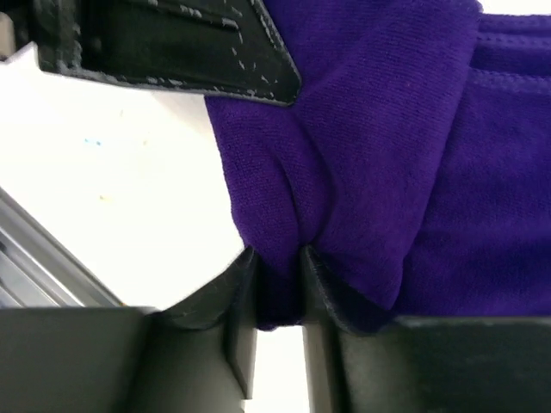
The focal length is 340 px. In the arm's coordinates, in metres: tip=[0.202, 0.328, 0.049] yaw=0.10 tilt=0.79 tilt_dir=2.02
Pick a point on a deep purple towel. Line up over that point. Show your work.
Deep purple towel: at (406, 163)
Where the gripper would land: (279, 252)
Offset right in the picture ≈ 0.051 m
Offset up in the picture ≈ 0.039 m
Picture right, in the arm's axes = (cos(yaw), sin(yaw)) = (cos(0.10), sin(0.10)) = (0.995, 0.100)
Picture up, in the arm's axes = (-sin(yaw), cos(yaw)) = (-0.100, 0.995)
Move = offset right × picture right + offset up × picture up = 0.051 × (0.995, 0.100) + 0.039 × (-0.100, 0.995) = (0.047, 0.044) m
New position = tip + move = (0.202, 0.328) + (0.047, 0.044) = (0.249, 0.372) m
Length of the move = √(0.047² + 0.044²) = 0.064 m
Lined up already (within 0.02 m)? 0.064 ≥ 0.02, so no
